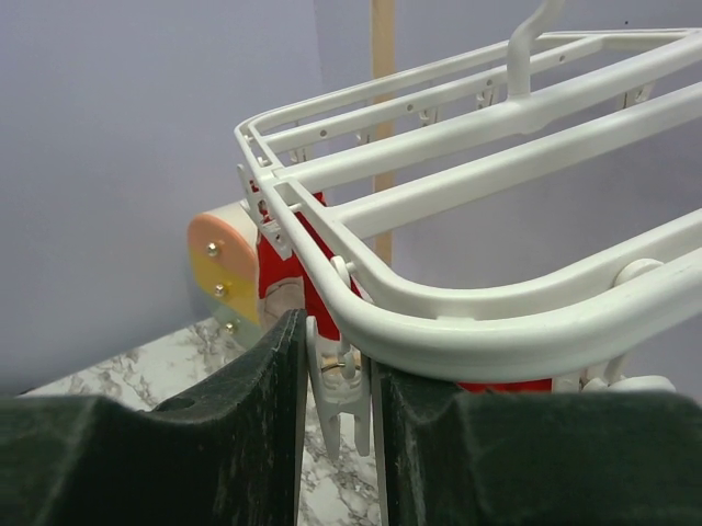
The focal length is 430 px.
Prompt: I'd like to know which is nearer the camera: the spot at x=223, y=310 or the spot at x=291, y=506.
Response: The spot at x=291, y=506

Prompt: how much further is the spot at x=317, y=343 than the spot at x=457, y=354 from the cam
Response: 4.1 centimetres

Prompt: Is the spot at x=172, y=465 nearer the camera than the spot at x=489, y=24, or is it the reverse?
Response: The spot at x=172, y=465

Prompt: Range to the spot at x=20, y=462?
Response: 3.0 centimetres

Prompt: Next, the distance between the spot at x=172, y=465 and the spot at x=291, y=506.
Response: 7.0 centimetres

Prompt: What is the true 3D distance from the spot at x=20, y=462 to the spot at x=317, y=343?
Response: 10.4 centimetres

